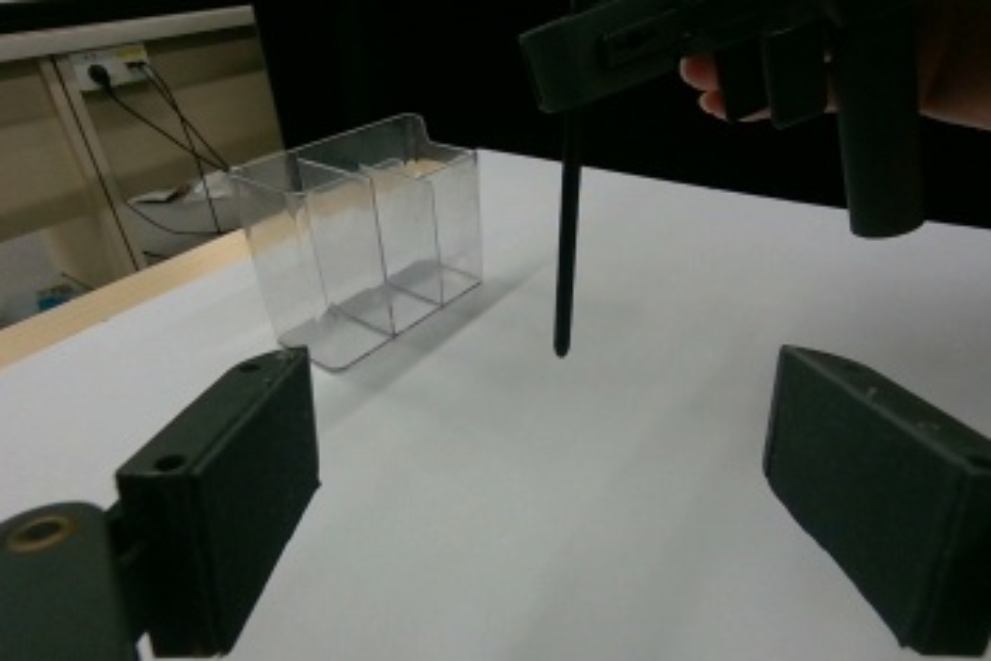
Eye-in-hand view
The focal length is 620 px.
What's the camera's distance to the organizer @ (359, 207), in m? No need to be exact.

Around 0.30 meters

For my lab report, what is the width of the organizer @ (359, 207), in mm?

Around 132 millimeters

